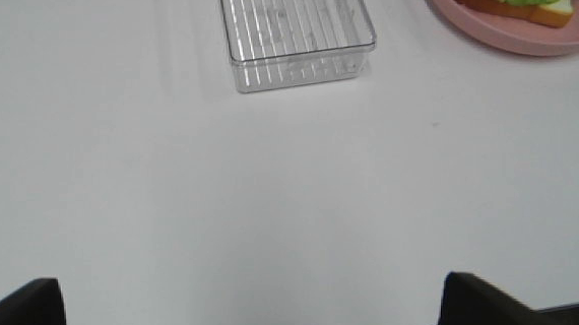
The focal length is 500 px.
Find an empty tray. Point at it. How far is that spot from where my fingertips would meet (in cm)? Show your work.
Where the fingertips would meet: at (251, 310), depth ~ 12.1 cm
Empty tray: at (294, 18), depth ~ 52.4 cm
Forward = object depth - fingertip depth = 52.4 - 12.1 = 40.3 cm
Right of the fingertips ~ 4.4 cm
Down from the fingertips ~ -19.8 cm
Straight-line distance = sqrt(forward**2 + right**2 + down**2) = sqrt(40.3**2 + 4.4**2 + (-19.8)**2) = 45.1 cm
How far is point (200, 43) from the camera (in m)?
0.508
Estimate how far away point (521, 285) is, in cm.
39.4
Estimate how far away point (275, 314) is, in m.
0.382
